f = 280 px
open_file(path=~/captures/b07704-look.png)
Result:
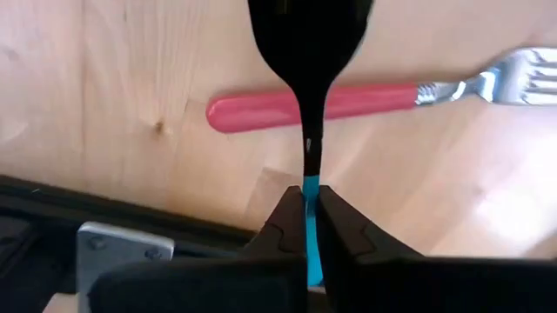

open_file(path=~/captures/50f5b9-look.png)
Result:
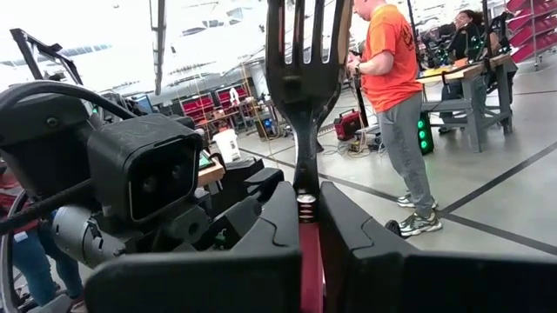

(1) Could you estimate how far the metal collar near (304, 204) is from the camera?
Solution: 9.6 centimeters from the camera.
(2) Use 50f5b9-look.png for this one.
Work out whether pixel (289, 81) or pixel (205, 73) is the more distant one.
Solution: Looks like pixel (205, 73).
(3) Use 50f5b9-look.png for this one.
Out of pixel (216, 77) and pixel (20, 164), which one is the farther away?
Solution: Pixel (216, 77) is further.
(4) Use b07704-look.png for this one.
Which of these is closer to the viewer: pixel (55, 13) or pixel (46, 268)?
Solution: Should be pixel (55, 13).
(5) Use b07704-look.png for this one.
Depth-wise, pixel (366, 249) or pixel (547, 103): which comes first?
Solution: Pixel (366, 249) is the nearer one.
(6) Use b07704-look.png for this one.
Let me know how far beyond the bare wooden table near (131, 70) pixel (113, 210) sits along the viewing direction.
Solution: Roughly 3.4 centimeters farther from the camera.
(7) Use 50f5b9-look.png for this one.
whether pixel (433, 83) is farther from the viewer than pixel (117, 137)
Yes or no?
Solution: yes
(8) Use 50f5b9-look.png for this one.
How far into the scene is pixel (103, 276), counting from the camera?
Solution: 3.5 centimeters, roughly.
